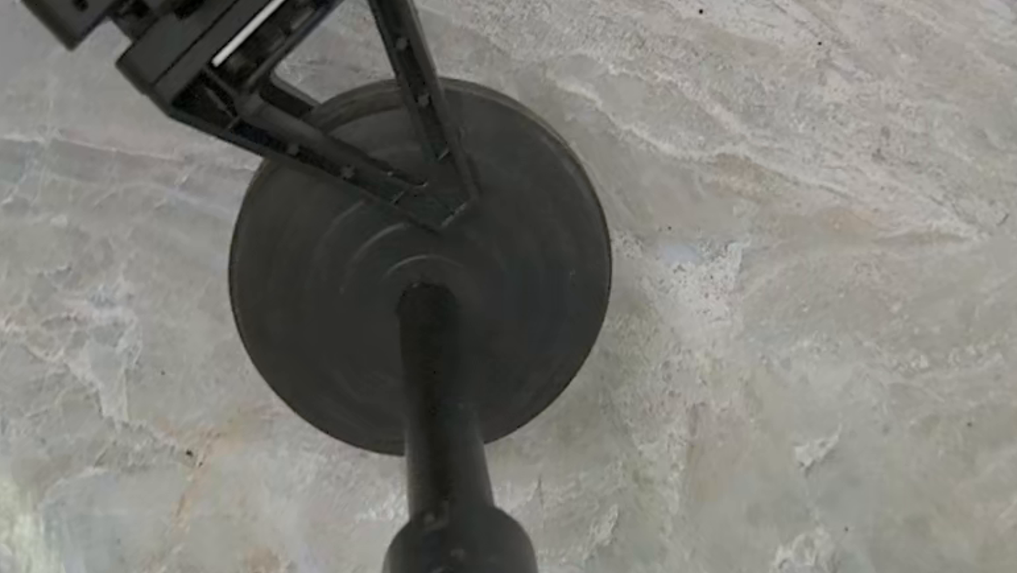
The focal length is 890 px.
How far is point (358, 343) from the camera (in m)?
0.246
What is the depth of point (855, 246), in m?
0.390
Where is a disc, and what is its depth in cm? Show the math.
Location: (327, 255)
Opposite edges: (251, 358), (598, 204)
Apparent size = sqrt((598 - 251)^2 + (358 - 204)^2) = 380 px
Actual size ≈ 10.5 cm
Depth = focal length * actual size / apparent size = 890 * 10.5 / 380 = 24.6 cm
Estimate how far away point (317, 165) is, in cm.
22.1
